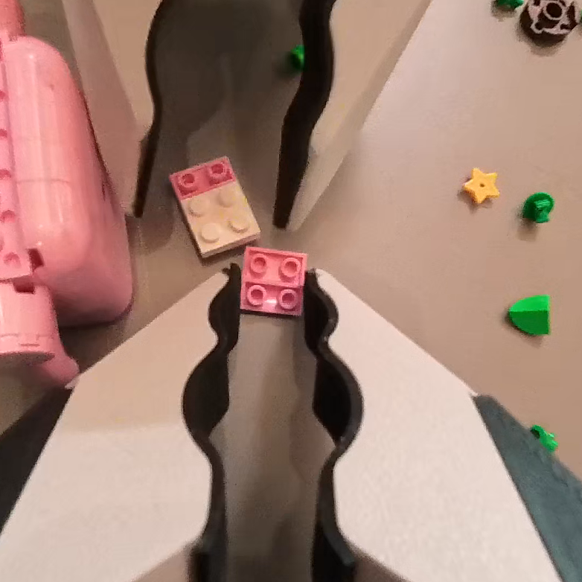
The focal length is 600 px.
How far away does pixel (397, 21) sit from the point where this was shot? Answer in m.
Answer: Roughly 0.126 metres from the viewpoint.
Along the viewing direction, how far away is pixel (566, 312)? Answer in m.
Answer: Pixel (566, 312) sits about 0.167 metres away.
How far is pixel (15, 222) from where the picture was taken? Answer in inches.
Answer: It's roughly 4.2 inches from the lens.
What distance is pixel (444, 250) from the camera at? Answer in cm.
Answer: Looks like 16.7 centimetres.
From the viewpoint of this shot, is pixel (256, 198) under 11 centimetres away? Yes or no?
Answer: No.
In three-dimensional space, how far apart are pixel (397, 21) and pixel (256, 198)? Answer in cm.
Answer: Around 5.7 centimetres.
